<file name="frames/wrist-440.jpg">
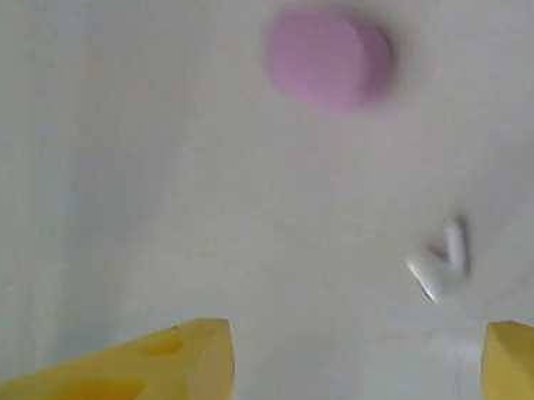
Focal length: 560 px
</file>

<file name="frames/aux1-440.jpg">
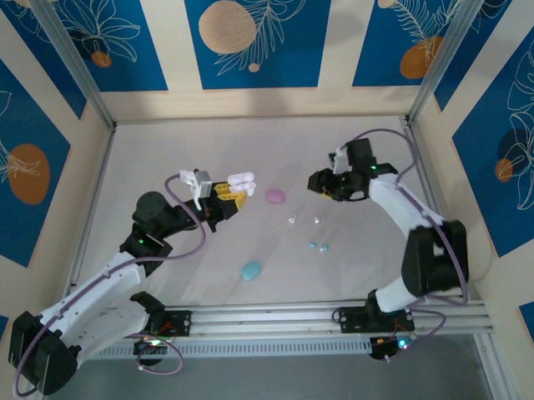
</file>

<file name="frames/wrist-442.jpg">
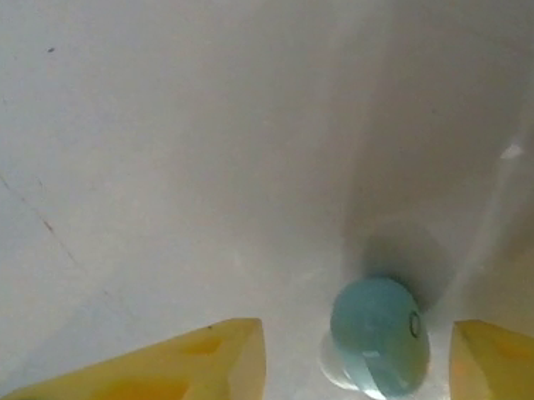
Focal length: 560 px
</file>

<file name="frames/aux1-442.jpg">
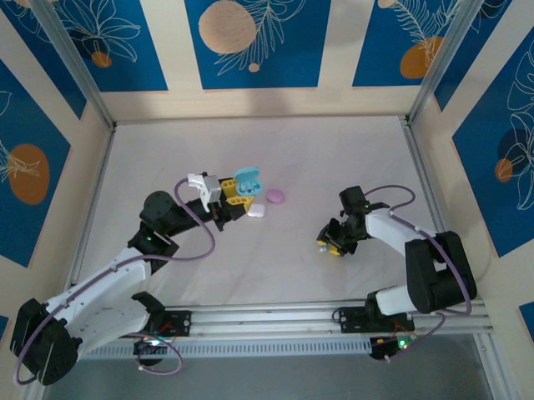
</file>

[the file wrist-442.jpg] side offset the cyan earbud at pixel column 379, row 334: right 0.3 cm
